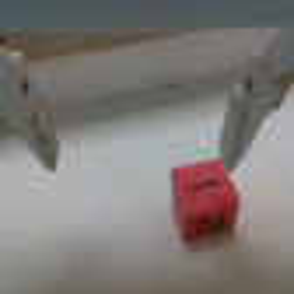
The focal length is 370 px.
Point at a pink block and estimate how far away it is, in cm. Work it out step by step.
Position in the image: (201, 197)
Endpoints: (196, 166), (212, 231)
Apparent size = sqrt((212 - 196)^2 + (231 - 166)^2) = 67 px
Actual size: about 4.1 cm
Distance = focal length * actual size / apparent size = 370 * 4.1 / 67 = 22.6 cm
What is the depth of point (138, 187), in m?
0.265
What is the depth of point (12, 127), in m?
0.301
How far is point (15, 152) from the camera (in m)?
0.287
